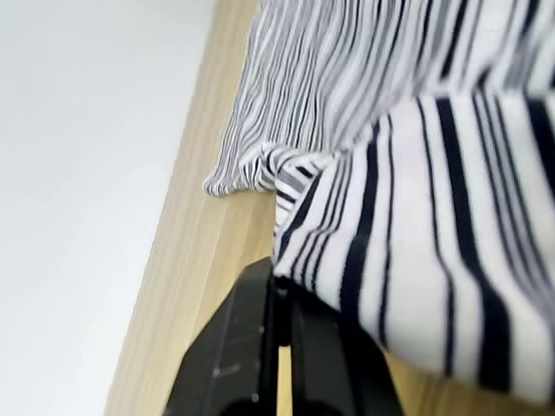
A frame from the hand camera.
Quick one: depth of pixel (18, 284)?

Roughly 51.0 centimetres

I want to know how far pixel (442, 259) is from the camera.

Roughly 8.1 centimetres

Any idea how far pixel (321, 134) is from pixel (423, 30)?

Roughly 7.1 centimetres

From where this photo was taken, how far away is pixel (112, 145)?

Roughly 59.2 centimetres

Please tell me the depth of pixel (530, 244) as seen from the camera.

Roughly 8.6 centimetres

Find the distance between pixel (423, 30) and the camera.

Roughly 14.1 centimetres

